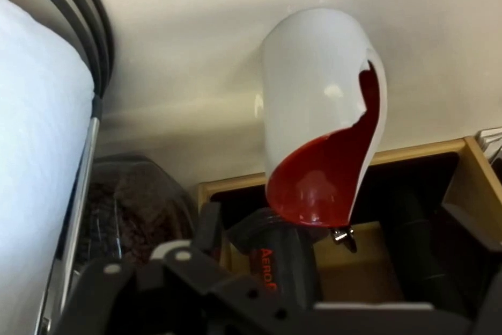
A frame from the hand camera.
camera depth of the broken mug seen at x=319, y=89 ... 19.4 centimetres
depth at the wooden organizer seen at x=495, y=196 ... 32.1 centimetres
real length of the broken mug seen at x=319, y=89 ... 13.2 centimetres
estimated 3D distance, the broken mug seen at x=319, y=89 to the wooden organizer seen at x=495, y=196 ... 21.7 centimetres
